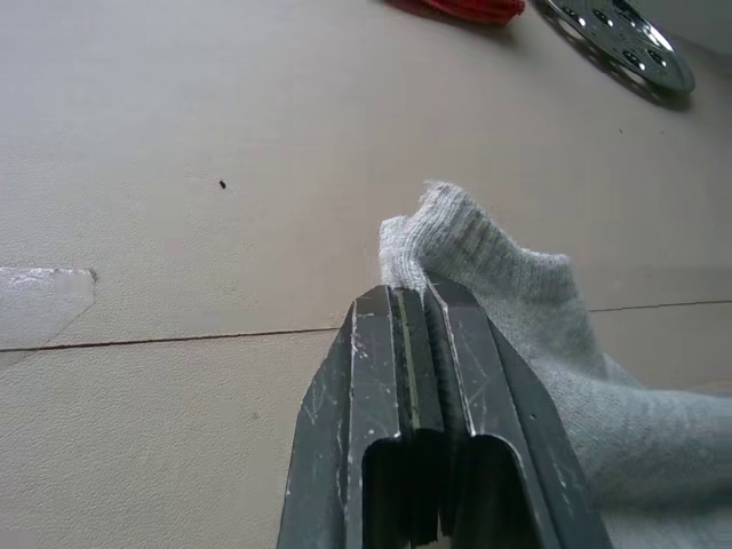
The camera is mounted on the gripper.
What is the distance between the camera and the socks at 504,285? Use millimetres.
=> About 118 millimetres.
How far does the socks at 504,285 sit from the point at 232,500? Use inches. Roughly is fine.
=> Best guess: 3 inches.
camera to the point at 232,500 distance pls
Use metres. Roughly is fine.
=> 0.09 metres.
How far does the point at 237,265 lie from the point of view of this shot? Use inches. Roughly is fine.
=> 5 inches from the camera.
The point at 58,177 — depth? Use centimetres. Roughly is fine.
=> Roughly 11 centimetres from the viewpoint.
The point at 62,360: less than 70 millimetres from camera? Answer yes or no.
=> no
